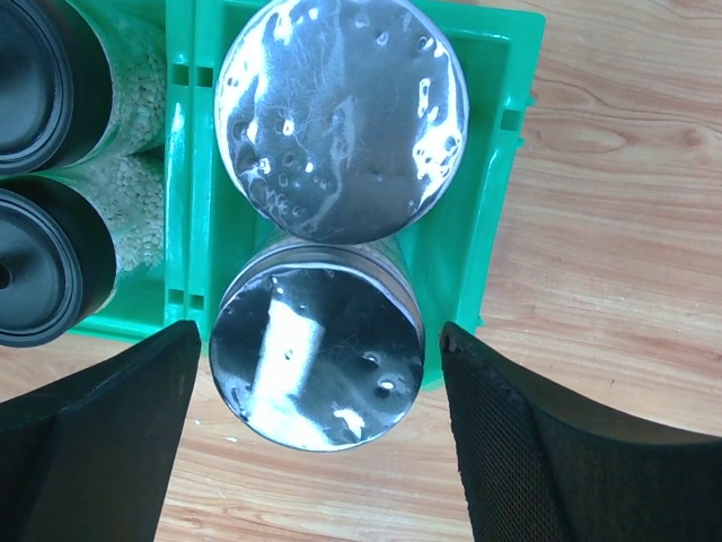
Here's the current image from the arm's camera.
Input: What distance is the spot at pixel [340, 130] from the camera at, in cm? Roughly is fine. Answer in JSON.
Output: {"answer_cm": 11}
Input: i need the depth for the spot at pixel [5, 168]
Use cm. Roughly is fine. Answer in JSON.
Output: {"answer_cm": 15}
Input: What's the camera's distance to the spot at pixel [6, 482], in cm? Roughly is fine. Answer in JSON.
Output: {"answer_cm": 6}
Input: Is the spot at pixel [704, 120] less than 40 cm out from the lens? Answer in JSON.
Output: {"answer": true}
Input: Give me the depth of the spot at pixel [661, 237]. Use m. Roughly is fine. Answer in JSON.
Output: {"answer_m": 0.27}
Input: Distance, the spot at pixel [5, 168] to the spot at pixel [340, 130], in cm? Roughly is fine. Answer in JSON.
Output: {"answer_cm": 12}
